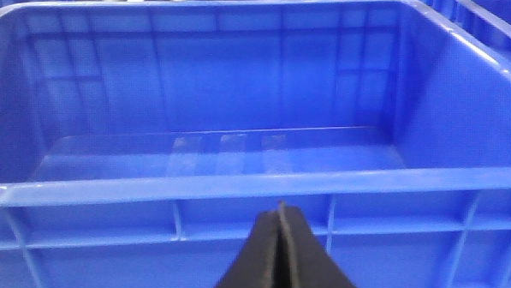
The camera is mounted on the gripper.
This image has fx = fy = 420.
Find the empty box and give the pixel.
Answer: column 258, row 182
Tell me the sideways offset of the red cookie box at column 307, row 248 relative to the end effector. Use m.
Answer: not in this picture
